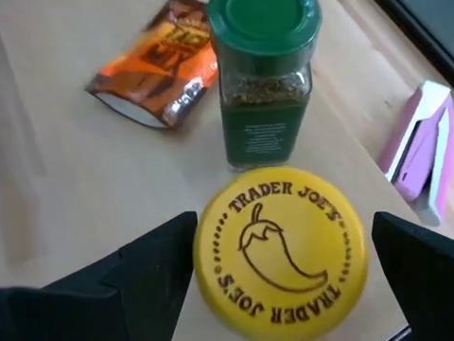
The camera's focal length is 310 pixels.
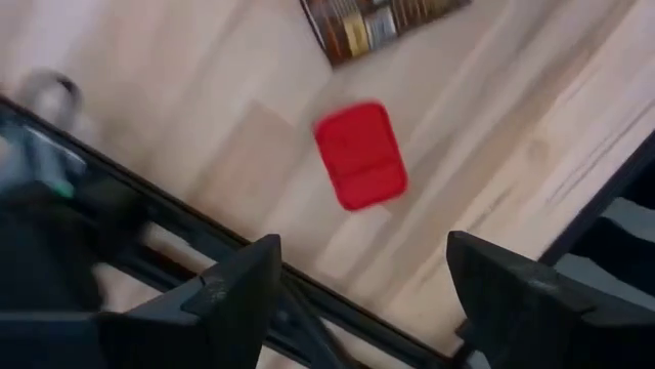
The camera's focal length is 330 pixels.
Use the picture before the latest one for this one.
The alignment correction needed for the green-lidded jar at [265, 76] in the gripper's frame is 0.8 centimeters to the left and 4.9 centimeters up.
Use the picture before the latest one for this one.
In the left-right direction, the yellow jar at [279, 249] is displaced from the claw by 0.5 centimeters to the left.
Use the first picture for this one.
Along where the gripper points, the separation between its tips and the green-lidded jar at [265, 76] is 3.1 centimeters.
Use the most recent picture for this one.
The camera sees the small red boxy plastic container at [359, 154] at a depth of 20.8 centimeters.
